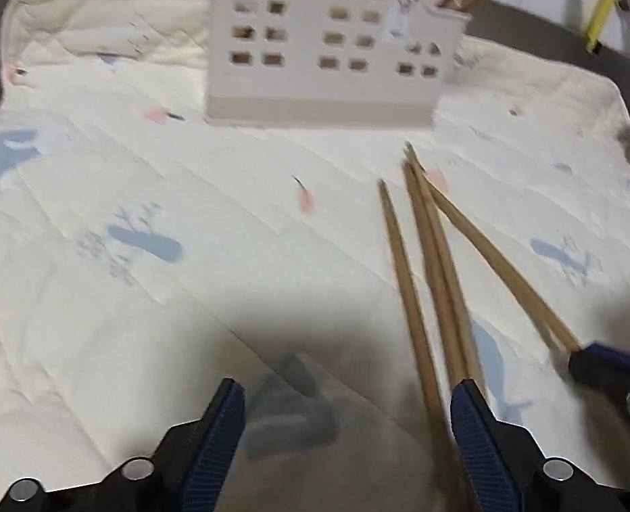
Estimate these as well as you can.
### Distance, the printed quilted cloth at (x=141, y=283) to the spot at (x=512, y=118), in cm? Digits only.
39.9

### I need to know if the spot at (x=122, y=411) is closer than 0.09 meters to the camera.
No.

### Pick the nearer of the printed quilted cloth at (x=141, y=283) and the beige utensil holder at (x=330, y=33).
printed quilted cloth

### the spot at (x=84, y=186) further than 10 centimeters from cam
Yes.

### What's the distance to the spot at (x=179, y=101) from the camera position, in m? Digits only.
0.310

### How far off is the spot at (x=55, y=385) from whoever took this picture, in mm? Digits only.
144

